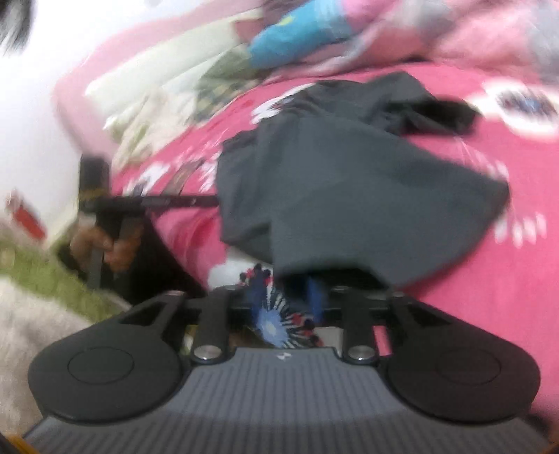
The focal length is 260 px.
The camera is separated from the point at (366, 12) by 546 mm.
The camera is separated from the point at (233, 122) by 728 mm.
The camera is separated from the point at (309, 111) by 501 mm.
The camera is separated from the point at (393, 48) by 564 mm.
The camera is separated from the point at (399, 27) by 509 mm.
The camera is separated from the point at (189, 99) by 942 mm.
